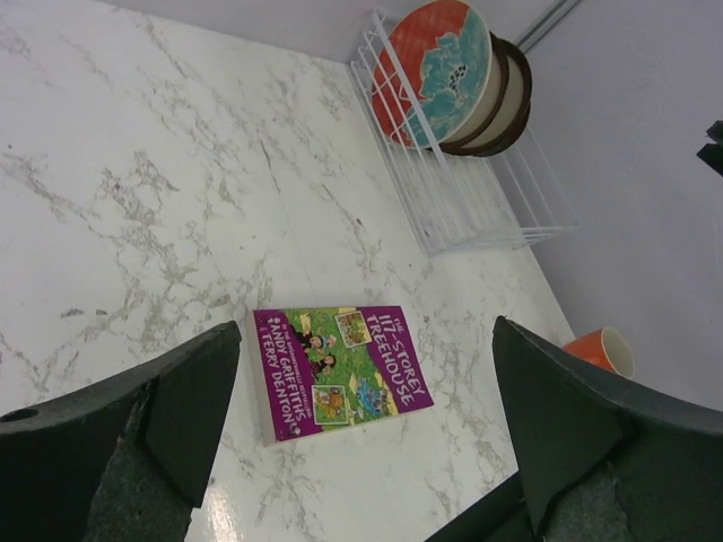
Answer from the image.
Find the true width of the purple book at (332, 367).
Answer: roughly 126 millimetres
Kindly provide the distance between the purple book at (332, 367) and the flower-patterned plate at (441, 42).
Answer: roughly 490 millimetres
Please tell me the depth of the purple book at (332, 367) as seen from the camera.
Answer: roughly 463 millimetres
